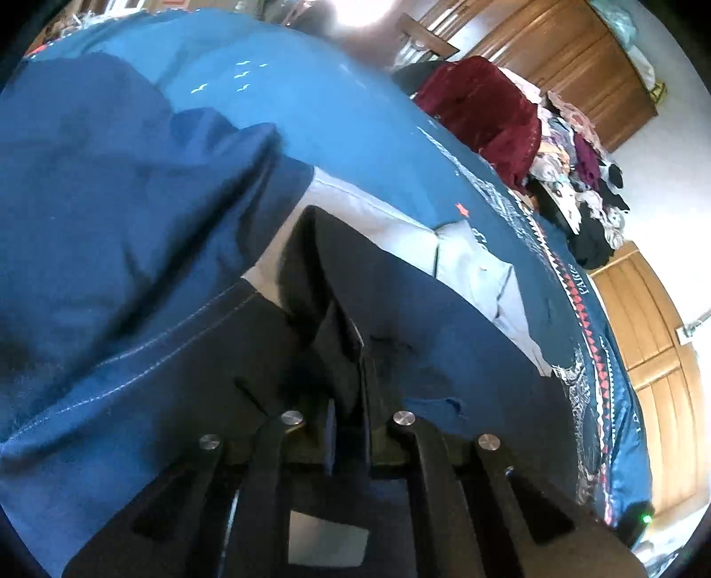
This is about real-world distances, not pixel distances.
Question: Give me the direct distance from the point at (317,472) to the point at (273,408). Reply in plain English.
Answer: It's about 2.2 in.

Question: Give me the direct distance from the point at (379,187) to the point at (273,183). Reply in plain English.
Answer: It's about 4.7 in.

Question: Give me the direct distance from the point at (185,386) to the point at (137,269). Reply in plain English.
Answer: It's about 2.4 in.

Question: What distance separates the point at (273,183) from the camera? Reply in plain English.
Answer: 7.0 in, roughly.

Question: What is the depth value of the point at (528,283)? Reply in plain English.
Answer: Looks like 16.7 in.

